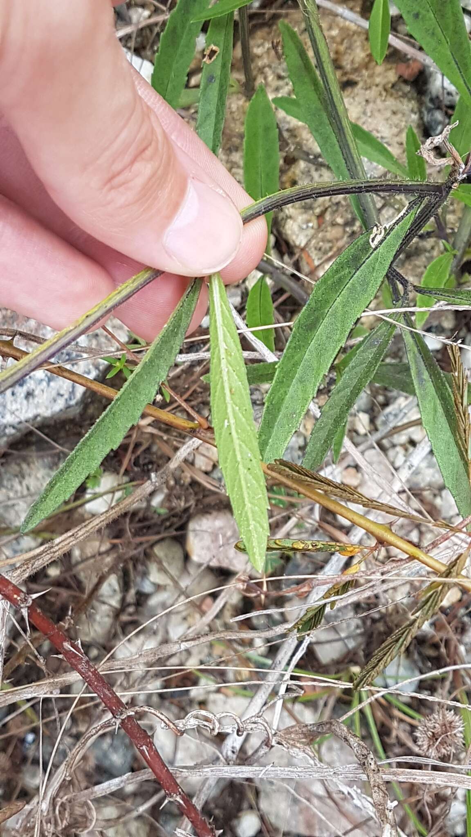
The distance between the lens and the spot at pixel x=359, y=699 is 21.6 centimeters.
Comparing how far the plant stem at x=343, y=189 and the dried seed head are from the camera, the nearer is the plant stem.
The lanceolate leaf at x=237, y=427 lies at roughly 12.5 centimeters from the camera.
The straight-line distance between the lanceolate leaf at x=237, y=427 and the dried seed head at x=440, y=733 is 10.2 centimeters.
